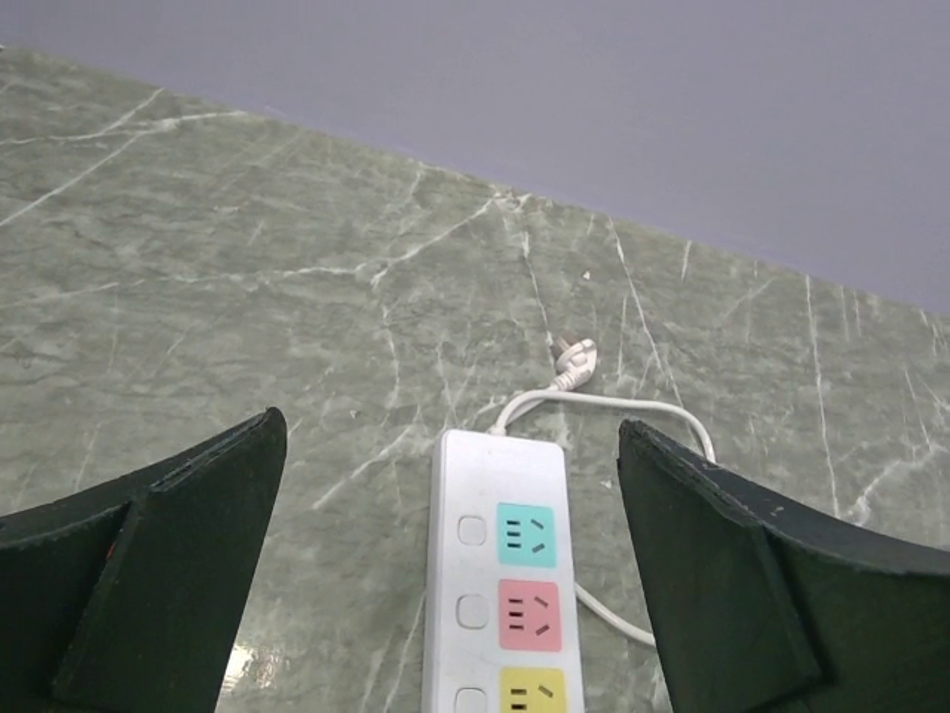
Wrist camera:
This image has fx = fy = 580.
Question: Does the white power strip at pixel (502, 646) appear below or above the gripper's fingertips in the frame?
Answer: below

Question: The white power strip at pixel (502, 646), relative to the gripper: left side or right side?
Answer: right

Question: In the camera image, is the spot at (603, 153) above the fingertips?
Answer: yes

